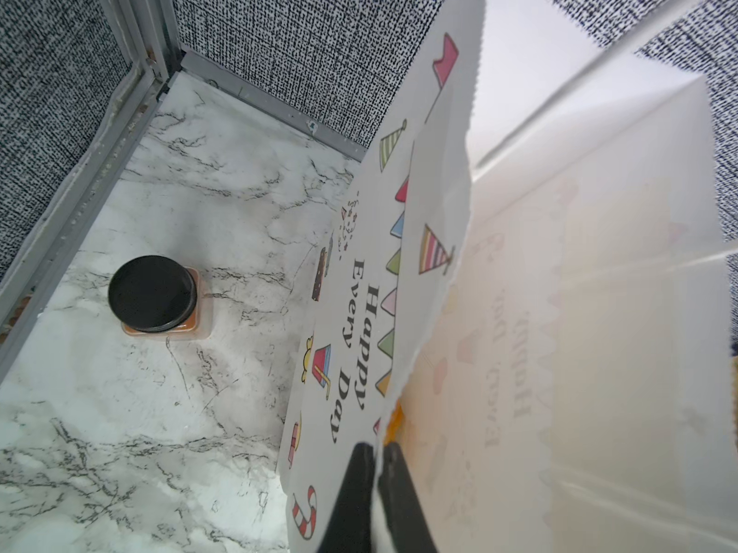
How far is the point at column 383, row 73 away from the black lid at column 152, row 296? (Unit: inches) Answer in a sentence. Measured point to point, the point at column 383, row 73 and the black lid at column 152, row 296 are 11.5 in apart.
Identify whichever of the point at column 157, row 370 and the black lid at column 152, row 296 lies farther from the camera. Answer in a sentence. Between the point at column 157, row 370 and the black lid at column 152, row 296, the more distant from the lens is the point at column 157, row 370.
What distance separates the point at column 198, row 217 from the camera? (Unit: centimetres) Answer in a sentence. The distance between the lens and the point at column 198, row 217 is 29.7 cm.
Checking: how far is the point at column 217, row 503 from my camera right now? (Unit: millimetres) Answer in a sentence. The range from the camera to the point at column 217, row 503 is 257 mm.
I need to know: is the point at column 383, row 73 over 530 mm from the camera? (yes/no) No.
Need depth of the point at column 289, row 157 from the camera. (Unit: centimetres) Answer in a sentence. The point at column 289, row 157 has a depth from the camera of 34.4 cm.
